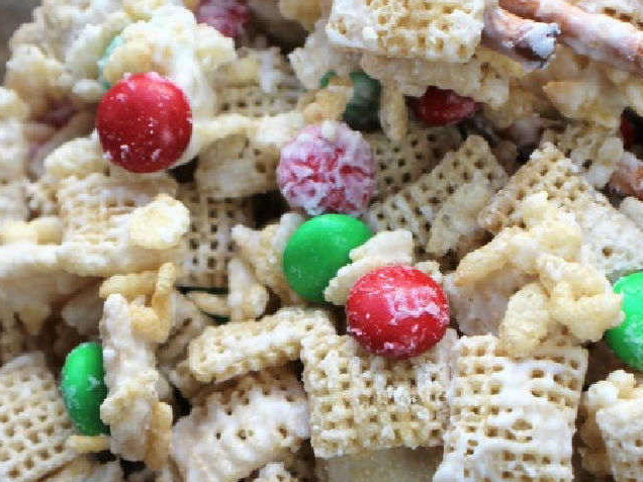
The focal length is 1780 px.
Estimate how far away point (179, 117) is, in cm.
23.9
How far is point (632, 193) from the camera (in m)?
0.24
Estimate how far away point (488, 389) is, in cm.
22.3
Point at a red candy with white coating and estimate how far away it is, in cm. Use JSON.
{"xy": [396, 311], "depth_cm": 22.5}
